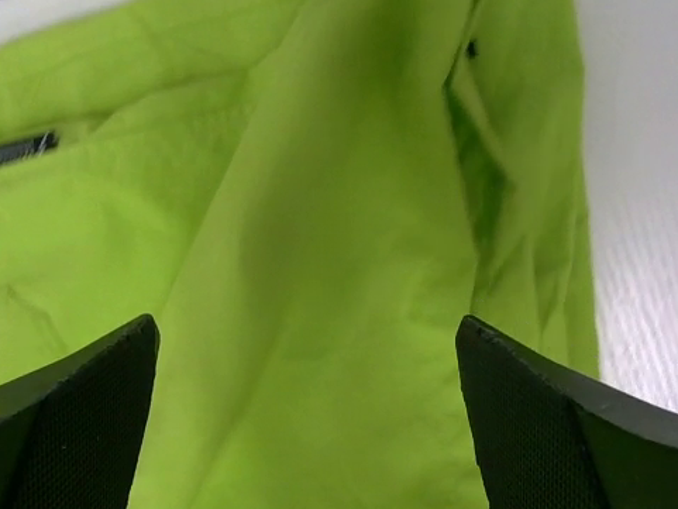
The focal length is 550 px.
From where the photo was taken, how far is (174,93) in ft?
0.893

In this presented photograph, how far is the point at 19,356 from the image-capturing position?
0.319 m

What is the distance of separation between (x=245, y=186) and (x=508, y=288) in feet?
0.390

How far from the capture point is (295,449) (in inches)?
10.66

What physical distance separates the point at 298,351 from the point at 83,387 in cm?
17.2

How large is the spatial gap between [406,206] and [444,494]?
136mm

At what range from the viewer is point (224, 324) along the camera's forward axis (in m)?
0.247

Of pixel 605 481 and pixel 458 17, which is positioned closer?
pixel 605 481

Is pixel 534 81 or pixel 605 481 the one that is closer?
pixel 605 481

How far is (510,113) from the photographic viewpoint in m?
0.229

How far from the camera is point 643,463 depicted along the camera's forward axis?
70 mm

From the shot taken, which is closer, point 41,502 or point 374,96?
point 41,502

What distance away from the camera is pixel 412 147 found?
23.7 cm

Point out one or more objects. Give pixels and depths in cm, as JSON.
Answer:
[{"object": "dark logo", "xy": [24, 148], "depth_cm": 30.1}]

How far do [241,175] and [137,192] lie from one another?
3.06 inches

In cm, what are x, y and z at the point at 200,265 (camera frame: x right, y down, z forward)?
(-6.2, 0.3, 24.5)

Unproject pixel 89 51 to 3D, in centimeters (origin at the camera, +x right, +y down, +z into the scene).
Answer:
(-13.2, -10.8, 28.5)

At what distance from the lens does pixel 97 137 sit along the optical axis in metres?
0.285
